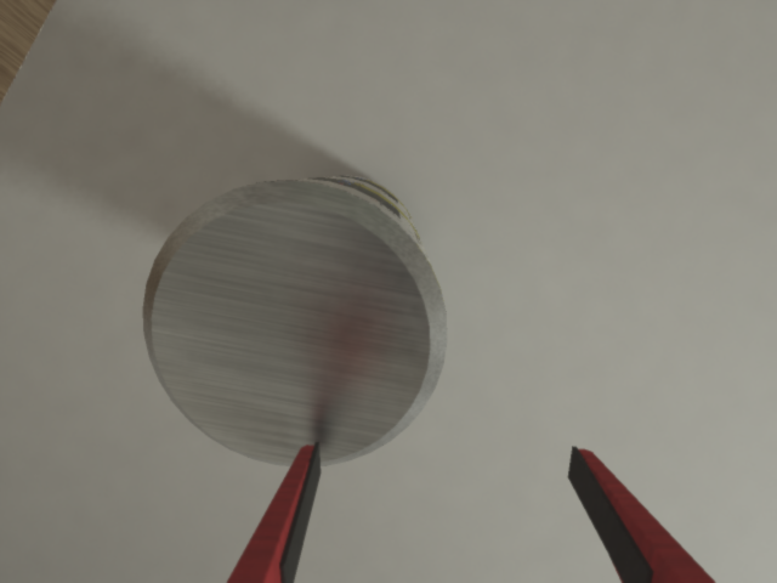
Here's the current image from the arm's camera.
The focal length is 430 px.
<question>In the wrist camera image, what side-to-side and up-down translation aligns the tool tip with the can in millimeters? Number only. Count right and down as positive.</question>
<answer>[-30, -30]</answer>
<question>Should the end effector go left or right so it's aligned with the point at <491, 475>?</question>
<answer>right</answer>
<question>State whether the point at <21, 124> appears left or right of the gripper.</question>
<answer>left</answer>
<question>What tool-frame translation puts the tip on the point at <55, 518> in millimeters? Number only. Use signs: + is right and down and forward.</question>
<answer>[-208, +138, +120]</answer>
